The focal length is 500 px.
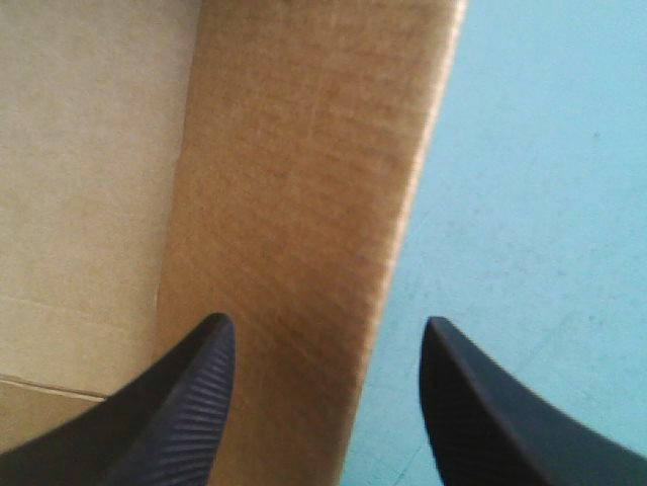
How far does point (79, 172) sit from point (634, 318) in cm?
27.0

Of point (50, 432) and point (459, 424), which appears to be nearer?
point (50, 432)

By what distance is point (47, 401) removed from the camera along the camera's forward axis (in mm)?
223

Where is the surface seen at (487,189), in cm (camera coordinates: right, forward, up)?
(8.0, 24.1, 1.4)

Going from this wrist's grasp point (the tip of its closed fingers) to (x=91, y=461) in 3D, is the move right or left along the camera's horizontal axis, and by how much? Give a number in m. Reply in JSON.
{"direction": "left", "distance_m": 0.030}

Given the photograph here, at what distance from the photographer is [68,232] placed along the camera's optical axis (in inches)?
8.92

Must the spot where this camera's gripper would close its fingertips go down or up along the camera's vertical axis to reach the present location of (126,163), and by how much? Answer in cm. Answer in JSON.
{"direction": "up", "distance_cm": 5.8}

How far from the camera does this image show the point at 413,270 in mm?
237

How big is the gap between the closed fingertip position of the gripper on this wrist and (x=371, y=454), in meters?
0.135

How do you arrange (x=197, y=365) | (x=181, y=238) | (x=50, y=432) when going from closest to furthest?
1. (x=50, y=432)
2. (x=197, y=365)
3. (x=181, y=238)

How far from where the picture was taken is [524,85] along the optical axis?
245mm

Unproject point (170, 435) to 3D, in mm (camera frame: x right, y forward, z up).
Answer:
(-23, 77, -33)

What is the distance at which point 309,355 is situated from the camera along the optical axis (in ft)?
0.391

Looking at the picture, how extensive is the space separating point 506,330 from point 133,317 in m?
0.174

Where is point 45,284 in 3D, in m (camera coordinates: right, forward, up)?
(-0.123, 0.225, -0.029)

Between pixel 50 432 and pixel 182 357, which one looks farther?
pixel 182 357

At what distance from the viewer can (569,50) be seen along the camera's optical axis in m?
0.247

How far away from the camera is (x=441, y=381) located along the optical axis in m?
0.104

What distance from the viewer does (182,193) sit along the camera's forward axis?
0.714 ft

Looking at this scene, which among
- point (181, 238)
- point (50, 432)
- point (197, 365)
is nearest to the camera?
point (50, 432)

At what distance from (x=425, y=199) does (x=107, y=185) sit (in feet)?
0.483

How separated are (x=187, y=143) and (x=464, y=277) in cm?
14.3

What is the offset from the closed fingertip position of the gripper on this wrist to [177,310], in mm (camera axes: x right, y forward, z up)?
(-61, 83, -5)

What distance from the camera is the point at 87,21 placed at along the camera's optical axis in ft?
0.756

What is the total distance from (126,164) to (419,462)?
0.192m

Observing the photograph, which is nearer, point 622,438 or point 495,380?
point 495,380

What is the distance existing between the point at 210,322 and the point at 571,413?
20.4 centimetres
